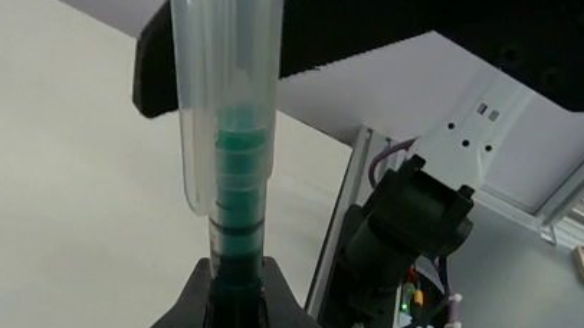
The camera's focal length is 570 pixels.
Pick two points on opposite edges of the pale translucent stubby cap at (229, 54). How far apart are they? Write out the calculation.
True size: about 1.5 cm
Edges: (176, 54), (278, 54)
Apparent size = 278 - 176 = 102 px
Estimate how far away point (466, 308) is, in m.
0.607
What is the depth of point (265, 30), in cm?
8.1
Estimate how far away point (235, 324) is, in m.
0.099
